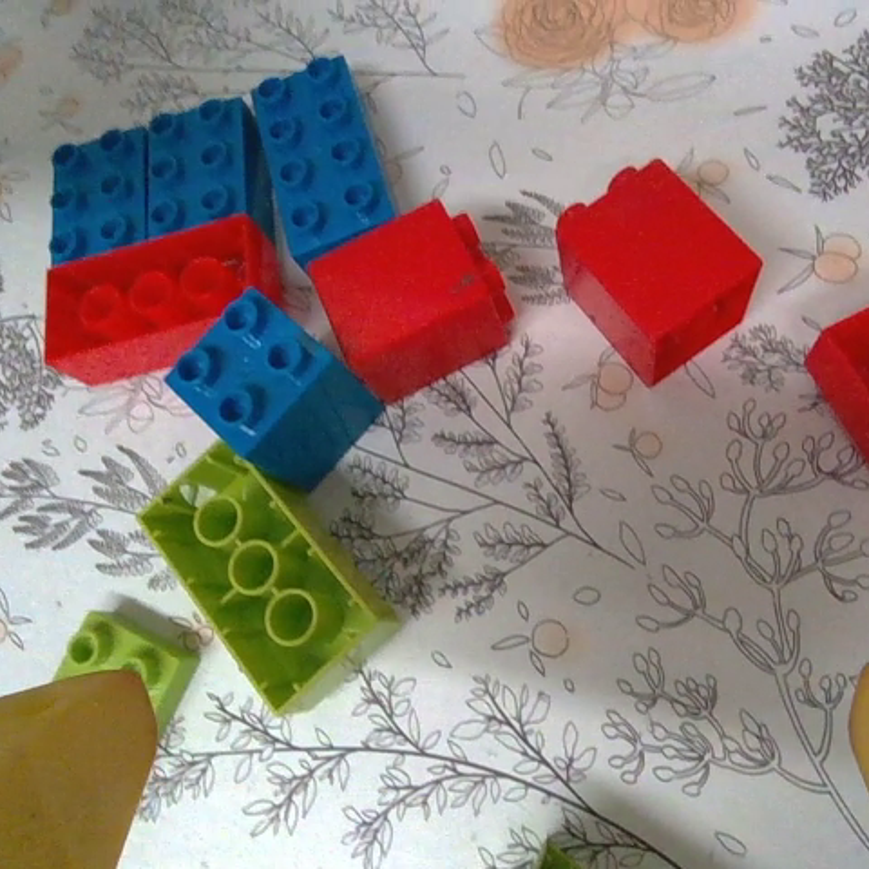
Check the distance from my fingertips to the small blue lego seen at x=334, y=194.
15.6 centimeters
The lime green studded plastic brick seen at x=281, y=592 sits on which side of the fingers, left or right?
left
How far does the hand have to reach forward to get level with the lime green studded plastic brick seen at x=281, y=592?
6.6 centimeters
